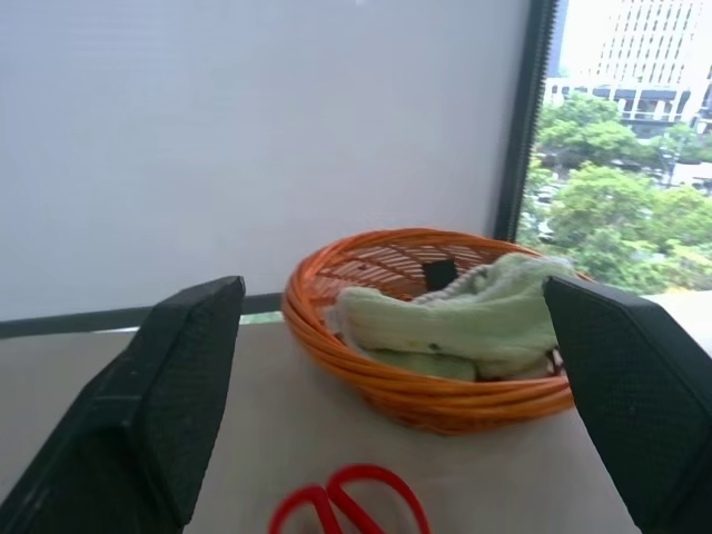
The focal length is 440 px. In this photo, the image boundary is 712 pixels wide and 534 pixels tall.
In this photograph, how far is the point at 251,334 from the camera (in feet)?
1.361

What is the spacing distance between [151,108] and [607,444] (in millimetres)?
543

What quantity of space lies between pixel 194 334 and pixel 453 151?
57.9cm

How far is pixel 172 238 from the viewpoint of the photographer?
53.0 centimetres

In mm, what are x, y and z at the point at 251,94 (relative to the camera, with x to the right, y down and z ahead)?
(-123, -207, 517)

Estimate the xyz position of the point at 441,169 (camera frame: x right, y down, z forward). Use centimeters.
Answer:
(11.7, -13.6, 60.3)

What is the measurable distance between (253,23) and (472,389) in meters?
0.462

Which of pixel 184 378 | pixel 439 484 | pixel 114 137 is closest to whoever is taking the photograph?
pixel 184 378

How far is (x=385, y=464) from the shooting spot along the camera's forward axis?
0.269 metres

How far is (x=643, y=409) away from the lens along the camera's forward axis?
0.225ft

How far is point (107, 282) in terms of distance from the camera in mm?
521

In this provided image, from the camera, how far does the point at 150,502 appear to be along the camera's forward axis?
64 mm

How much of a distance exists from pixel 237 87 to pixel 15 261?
323mm

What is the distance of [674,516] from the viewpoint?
0.064 metres

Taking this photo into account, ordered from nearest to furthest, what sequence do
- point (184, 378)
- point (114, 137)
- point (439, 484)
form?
1. point (184, 378)
2. point (439, 484)
3. point (114, 137)

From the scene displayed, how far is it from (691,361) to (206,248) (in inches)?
21.05

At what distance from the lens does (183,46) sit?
1.593 ft

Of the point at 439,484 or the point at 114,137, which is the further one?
the point at 114,137

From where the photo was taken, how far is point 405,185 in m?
0.594

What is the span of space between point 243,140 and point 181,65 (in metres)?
0.104

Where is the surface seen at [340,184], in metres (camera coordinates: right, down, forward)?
(-0.020, -0.109, 0.570)

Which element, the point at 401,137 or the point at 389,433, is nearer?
the point at 389,433
